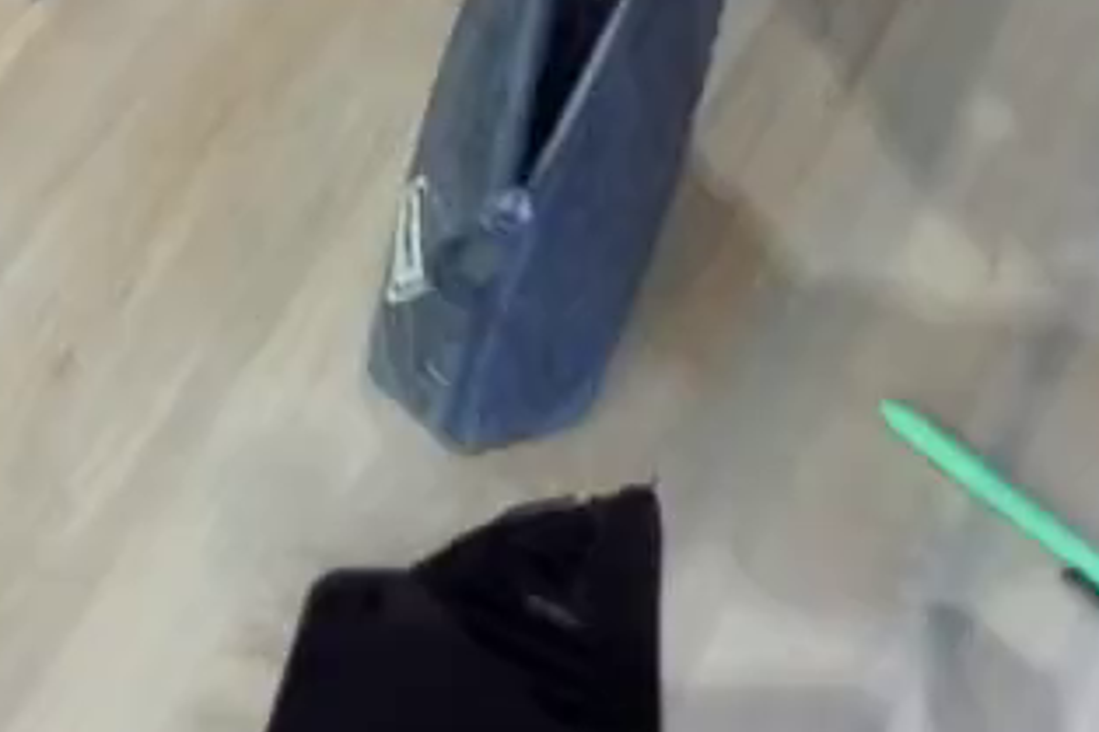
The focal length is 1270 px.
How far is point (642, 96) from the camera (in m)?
0.377
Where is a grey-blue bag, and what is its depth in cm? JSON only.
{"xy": [554, 134], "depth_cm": 35.9}
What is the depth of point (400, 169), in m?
0.456
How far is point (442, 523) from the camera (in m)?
0.423
